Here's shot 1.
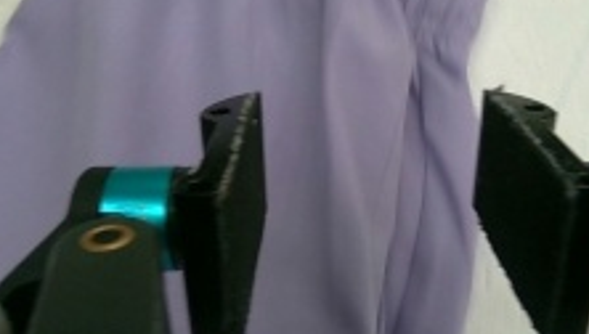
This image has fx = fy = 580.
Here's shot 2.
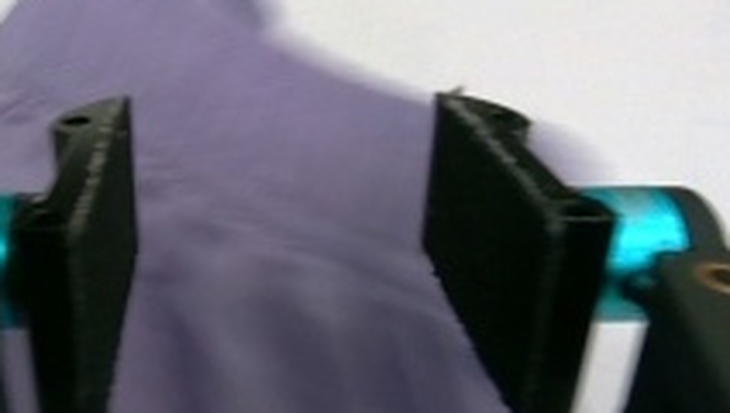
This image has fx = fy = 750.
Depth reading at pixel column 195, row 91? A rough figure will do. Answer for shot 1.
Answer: 8 in
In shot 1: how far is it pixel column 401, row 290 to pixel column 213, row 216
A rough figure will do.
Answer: 4 in
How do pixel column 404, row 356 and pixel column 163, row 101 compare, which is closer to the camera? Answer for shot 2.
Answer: Pixel column 404, row 356
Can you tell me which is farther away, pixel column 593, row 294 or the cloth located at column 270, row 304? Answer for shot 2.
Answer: The cloth located at column 270, row 304
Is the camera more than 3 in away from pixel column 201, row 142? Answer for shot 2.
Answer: Yes
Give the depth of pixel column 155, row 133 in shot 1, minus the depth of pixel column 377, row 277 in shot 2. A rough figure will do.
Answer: 1 in
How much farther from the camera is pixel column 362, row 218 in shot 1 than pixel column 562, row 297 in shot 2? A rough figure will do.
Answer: 3 in
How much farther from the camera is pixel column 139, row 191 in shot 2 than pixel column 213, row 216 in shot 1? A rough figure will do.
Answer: 3 in
